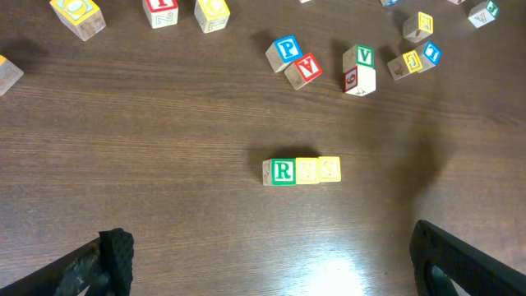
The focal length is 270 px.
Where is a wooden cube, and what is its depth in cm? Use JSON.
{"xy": [304, 70], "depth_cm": 33.4}
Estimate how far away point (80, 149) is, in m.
0.265
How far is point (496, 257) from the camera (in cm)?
44.6
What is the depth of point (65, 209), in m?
0.254
